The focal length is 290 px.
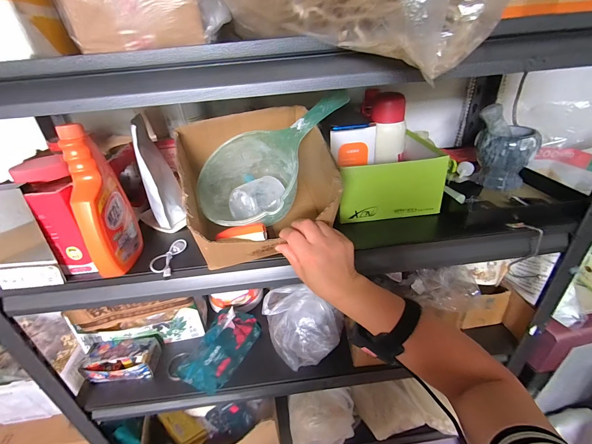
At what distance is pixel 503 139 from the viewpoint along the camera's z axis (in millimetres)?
510

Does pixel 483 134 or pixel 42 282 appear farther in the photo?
pixel 483 134

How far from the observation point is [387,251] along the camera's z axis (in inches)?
18.38

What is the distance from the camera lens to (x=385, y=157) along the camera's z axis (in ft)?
1.99

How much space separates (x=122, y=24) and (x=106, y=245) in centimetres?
29.1

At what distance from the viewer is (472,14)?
236mm

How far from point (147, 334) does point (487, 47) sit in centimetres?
78.8

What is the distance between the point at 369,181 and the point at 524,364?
0.57m

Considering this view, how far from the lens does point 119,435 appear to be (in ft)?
2.27

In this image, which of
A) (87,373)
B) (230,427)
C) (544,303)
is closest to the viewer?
(544,303)

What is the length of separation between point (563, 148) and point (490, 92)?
183 mm

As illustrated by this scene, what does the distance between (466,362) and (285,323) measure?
36.7 cm

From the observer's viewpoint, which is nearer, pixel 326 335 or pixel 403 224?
pixel 403 224

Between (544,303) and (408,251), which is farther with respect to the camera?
(544,303)

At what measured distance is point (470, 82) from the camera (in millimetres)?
631

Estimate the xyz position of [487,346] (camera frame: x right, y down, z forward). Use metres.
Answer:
(0.442, 0.288, 0.676)

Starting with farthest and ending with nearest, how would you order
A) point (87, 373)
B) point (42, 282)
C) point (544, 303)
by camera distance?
point (87, 373) → point (544, 303) → point (42, 282)

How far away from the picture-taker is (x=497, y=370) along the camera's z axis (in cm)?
34.8

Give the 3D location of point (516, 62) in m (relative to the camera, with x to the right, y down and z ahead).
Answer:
(0.247, -0.180, 0.328)

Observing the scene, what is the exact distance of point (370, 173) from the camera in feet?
1.55

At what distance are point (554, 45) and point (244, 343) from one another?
0.69m

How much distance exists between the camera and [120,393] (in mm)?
642

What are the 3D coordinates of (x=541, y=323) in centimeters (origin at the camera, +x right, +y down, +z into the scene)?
(47.8, 19.9, 57.3)
